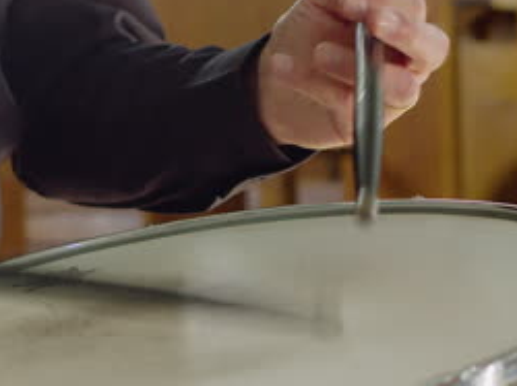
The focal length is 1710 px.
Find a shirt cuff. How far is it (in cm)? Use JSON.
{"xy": [249, 120], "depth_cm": 99.5}
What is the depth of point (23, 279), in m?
0.890
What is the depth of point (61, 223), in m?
1.247
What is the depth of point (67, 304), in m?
0.873
